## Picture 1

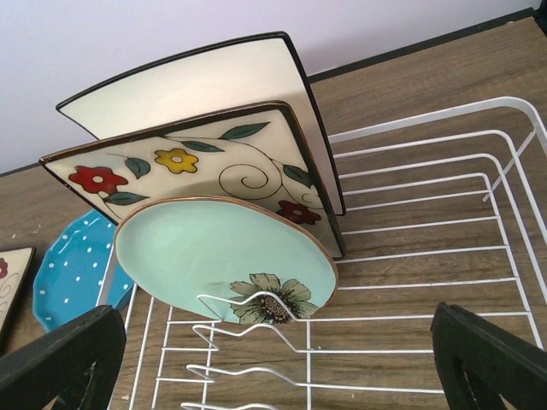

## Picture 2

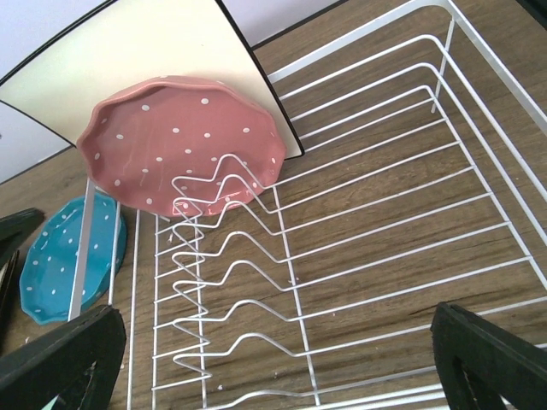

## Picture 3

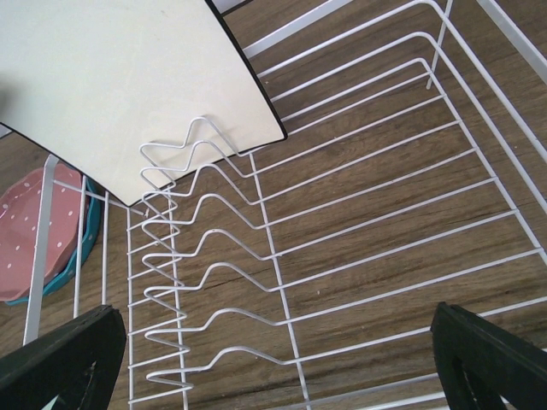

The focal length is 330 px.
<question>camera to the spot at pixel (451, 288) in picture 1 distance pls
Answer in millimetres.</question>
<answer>328 mm</answer>
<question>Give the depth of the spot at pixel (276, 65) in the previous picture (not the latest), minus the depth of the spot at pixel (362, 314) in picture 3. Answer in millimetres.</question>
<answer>227 mm</answer>
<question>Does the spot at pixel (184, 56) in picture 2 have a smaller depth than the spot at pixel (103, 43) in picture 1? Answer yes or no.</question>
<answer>yes</answer>
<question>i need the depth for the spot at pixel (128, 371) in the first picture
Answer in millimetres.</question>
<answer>405 mm</answer>
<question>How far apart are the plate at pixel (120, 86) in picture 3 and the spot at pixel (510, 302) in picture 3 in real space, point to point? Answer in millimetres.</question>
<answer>353 mm</answer>
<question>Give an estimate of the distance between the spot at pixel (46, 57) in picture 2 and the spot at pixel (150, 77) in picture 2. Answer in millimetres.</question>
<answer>81 mm</answer>
